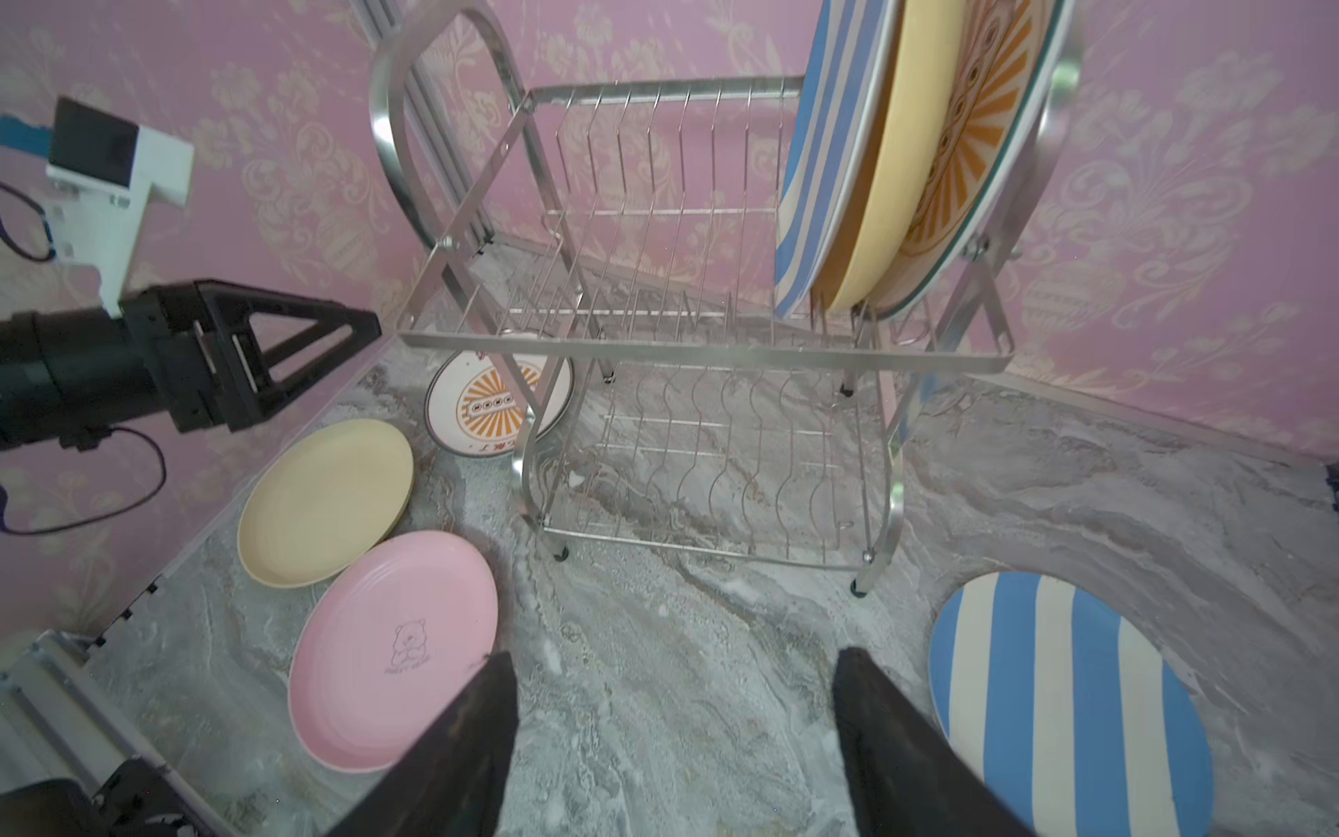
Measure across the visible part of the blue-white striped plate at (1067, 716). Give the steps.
Actual size ~ 20.5 cm
Edges: (934, 704), (1192, 704)
Size in pixels = 1192 - 934 = 258 px
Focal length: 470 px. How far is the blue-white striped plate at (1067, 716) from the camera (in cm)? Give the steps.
Distance = focal length * actual size / size in pixels = 470 * 20.5 / 258 = 37.3 cm
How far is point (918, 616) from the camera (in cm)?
44.9
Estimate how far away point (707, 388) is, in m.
0.619
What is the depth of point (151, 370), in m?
0.233
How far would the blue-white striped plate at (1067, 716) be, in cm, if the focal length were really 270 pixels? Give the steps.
Distance = focal length * actual size / size in pixels = 270 * 20.5 / 258 = 21.5 cm
